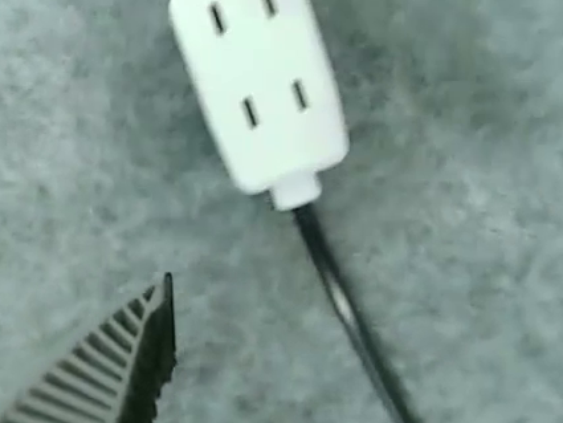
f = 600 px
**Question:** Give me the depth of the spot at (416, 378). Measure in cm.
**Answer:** It's about 16.2 cm away.

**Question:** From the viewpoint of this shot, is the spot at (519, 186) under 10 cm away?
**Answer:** Nope

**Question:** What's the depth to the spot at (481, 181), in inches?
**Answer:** 5.9 in from the camera.

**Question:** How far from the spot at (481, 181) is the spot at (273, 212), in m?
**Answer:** Around 0.050 m.

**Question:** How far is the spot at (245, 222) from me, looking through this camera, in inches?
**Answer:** About 5.5 in.

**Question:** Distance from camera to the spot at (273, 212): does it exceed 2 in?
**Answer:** Yep

